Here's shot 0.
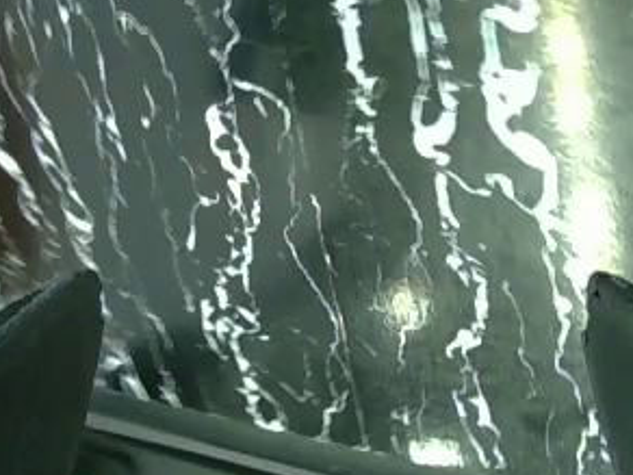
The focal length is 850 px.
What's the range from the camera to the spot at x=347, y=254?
0.435 meters
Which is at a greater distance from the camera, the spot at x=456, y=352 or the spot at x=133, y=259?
the spot at x=133, y=259
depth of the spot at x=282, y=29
0.405 meters
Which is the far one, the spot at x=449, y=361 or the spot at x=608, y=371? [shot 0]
the spot at x=449, y=361
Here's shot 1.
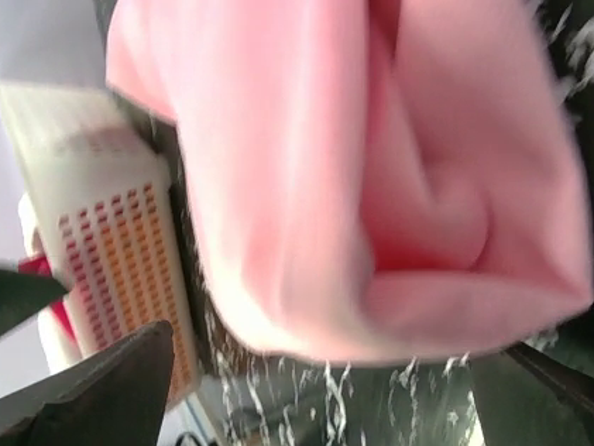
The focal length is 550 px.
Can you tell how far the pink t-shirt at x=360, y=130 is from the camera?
0.114 meters
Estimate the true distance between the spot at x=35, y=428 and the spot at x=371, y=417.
0.191 meters
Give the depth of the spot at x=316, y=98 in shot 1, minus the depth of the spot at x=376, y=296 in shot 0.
-0.319 meters
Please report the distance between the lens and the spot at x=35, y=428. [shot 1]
0.081 meters
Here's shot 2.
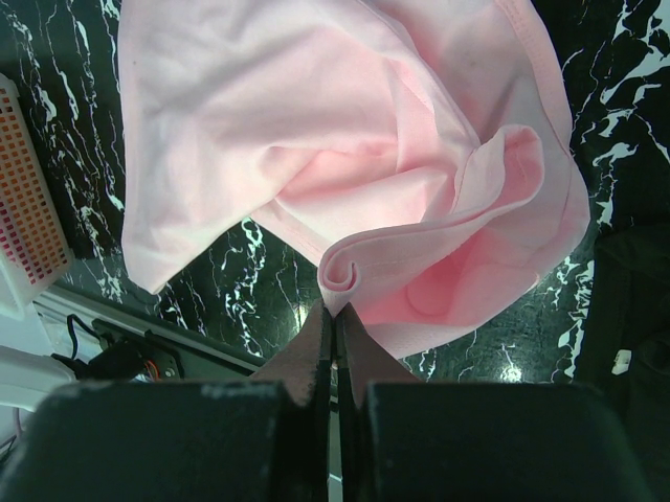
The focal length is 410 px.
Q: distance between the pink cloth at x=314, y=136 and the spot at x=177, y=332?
0.395 meters
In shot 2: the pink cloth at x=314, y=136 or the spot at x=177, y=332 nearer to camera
the pink cloth at x=314, y=136
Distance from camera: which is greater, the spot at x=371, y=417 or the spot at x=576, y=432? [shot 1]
the spot at x=371, y=417
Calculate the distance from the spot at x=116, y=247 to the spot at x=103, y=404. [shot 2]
0.601 meters
